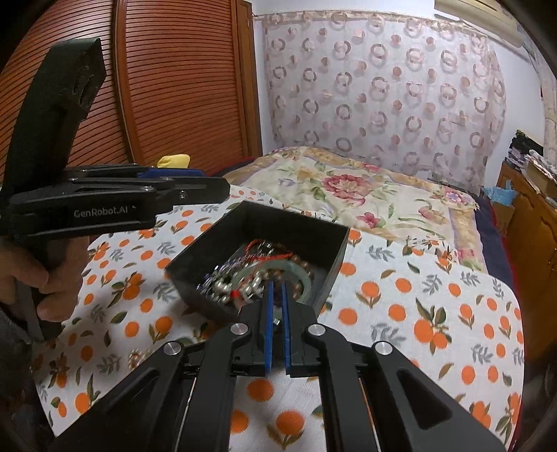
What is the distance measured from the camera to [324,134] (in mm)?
1880

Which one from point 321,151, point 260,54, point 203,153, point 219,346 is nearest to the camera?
point 219,346

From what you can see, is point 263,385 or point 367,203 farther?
point 367,203

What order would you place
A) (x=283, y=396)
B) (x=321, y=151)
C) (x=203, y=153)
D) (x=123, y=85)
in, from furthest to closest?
(x=321, y=151)
(x=203, y=153)
(x=123, y=85)
(x=283, y=396)

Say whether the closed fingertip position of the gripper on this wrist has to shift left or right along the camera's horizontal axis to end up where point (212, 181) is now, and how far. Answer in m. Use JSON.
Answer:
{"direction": "left", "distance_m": 0.045}

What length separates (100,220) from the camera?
68mm

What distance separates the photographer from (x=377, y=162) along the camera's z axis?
5.819ft

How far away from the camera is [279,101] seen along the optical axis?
6.174 feet

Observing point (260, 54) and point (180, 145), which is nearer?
point (180, 145)

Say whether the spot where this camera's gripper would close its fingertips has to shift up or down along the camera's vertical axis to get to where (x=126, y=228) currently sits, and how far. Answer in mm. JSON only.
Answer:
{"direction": "up", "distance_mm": 39}

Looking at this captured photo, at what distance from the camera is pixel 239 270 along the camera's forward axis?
0.705ft

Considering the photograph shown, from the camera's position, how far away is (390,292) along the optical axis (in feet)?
0.662

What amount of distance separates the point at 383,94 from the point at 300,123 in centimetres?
87.7

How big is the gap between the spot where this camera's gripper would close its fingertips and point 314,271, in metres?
0.112

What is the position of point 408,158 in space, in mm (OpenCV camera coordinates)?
(1183, -695, 1591)

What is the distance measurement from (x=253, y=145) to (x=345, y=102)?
0.980 meters

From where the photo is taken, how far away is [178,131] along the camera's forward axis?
821 millimetres

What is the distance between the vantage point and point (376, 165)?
1.797m

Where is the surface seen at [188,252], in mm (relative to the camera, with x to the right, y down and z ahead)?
(-85, 17, 193)

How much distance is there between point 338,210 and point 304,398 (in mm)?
775

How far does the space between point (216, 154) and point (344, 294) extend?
1.088 m

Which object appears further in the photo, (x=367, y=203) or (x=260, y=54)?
(x=260, y=54)

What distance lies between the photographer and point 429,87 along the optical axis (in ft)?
3.630

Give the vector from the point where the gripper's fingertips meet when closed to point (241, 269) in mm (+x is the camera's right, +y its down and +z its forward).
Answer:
(-36, -3, 75)

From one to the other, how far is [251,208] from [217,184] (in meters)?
0.110

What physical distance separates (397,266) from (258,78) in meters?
2.236

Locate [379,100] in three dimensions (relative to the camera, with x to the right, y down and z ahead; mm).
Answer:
(882, -1164, 1427)
